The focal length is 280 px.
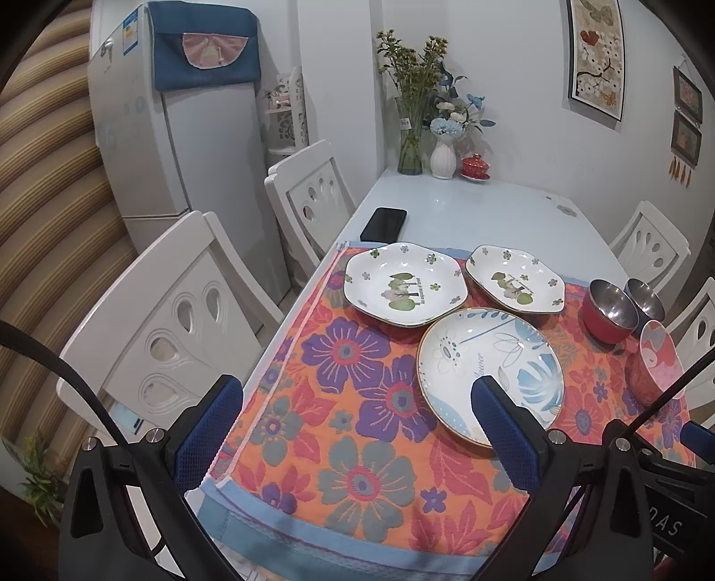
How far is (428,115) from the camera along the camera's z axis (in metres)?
0.771

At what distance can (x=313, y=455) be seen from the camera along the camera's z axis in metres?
0.251

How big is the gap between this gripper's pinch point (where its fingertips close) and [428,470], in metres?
0.189

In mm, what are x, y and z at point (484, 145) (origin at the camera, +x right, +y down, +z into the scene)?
(488, -571, 831)

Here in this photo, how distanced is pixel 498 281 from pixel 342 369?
0.310 meters

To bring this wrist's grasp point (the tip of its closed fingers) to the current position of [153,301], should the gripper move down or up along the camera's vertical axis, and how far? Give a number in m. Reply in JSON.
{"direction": "up", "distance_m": 0.031}

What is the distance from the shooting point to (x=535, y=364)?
304mm

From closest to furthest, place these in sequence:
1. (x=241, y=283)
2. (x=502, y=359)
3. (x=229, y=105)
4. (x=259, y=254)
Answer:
(x=502, y=359) → (x=241, y=283) → (x=229, y=105) → (x=259, y=254)

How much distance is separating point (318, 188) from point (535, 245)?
0.568m

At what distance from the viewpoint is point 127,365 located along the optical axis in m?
0.241

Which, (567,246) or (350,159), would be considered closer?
(567,246)

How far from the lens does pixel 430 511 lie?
0.198 meters

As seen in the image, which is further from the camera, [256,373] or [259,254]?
[259,254]

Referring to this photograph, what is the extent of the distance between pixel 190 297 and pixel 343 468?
0.313 m

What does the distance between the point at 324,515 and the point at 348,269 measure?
1.130 ft

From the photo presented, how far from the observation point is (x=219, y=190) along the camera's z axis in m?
0.896

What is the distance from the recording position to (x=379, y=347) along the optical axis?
1.166 ft

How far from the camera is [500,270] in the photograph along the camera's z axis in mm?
460

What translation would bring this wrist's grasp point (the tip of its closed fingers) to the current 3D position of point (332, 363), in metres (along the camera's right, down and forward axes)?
(-0.027, 0.047, 0.207)

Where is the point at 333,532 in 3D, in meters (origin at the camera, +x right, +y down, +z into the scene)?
(-0.020, 0.220, 0.186)

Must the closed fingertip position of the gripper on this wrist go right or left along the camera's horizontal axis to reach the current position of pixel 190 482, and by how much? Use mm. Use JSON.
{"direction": "left", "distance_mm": 51}

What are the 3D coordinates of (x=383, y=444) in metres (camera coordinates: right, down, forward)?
(0.031, 0.154, 0.259)

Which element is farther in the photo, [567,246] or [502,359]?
[567,246]

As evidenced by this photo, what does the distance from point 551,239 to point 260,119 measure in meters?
1.187

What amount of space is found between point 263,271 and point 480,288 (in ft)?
3.661

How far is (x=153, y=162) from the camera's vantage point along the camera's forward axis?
0.615m

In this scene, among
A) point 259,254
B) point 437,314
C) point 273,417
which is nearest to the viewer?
point 273,417
